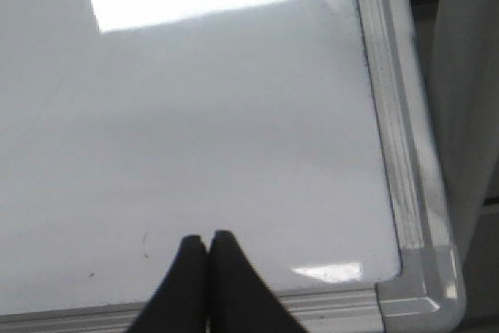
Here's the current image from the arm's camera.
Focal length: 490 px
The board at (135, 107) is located 10.6 cm from the end effector's fingertips.
